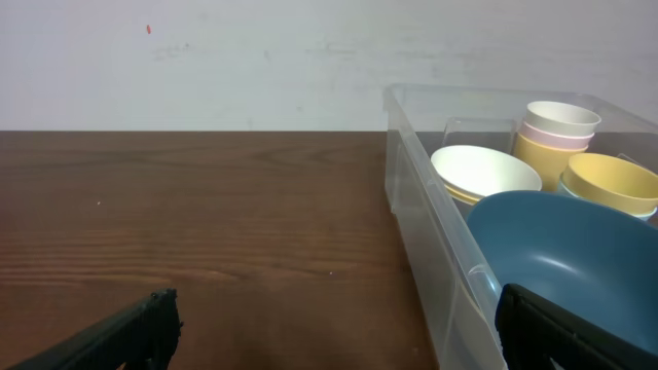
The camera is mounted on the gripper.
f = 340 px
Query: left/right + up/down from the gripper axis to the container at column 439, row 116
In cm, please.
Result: Right by 13.9 centimeters, down by 3.7 centimeters
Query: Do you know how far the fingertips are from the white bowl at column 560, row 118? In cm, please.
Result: 42.1 centimeters
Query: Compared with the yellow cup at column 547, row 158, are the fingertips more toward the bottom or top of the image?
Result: Bottom
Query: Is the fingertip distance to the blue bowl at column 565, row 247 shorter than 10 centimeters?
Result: No
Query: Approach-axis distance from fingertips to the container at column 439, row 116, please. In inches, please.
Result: 14.0 inches
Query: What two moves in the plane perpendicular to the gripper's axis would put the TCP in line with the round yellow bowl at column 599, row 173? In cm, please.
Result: Right by 25.4 centimeters, down by 5.4 centimeters
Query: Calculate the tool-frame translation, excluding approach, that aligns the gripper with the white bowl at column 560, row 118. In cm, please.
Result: Right by 27.3 centimeters, down by 2.9 centimeters
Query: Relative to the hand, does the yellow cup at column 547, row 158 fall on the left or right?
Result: Right
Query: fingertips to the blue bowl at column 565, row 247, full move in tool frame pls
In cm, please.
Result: Right by 20.1 centimeters, down by 9.9 centimeters, forward by 16.1 centimeters
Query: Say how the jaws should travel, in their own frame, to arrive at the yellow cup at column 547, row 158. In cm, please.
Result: Right by 24.6 centimeters, down by 6.6 centimeters, forward by 28.2 centimeters
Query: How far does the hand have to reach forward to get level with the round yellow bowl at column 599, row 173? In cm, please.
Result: 21.5 centimeters
